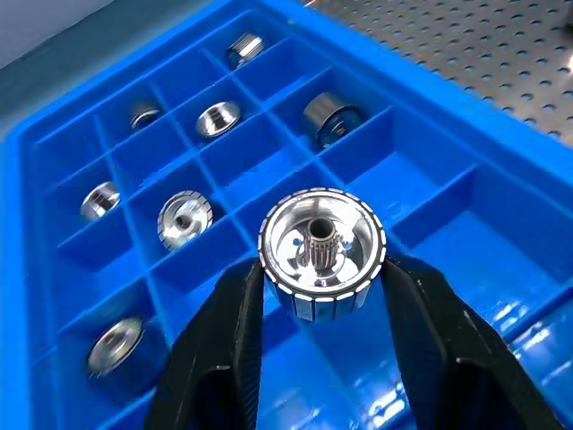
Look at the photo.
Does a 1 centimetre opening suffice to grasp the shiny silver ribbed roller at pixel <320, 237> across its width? No.
